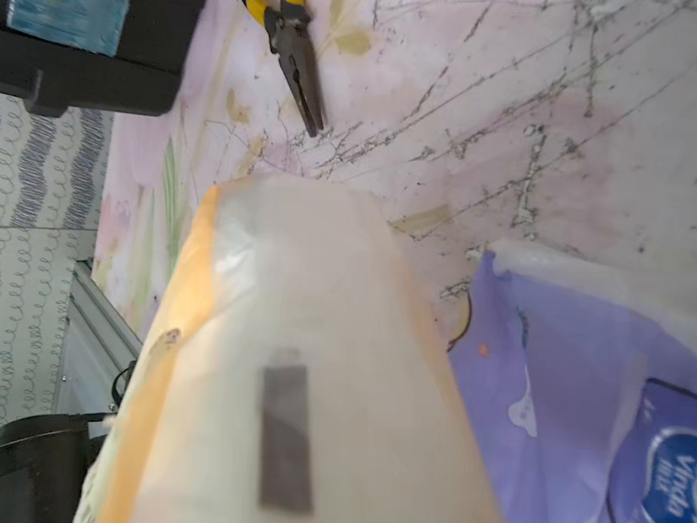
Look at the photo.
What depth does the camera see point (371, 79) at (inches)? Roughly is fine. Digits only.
10

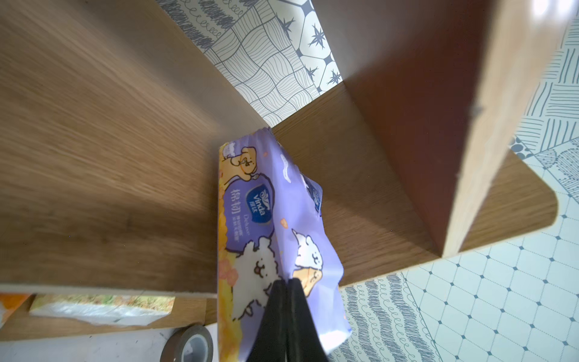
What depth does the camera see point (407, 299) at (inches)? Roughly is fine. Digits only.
19

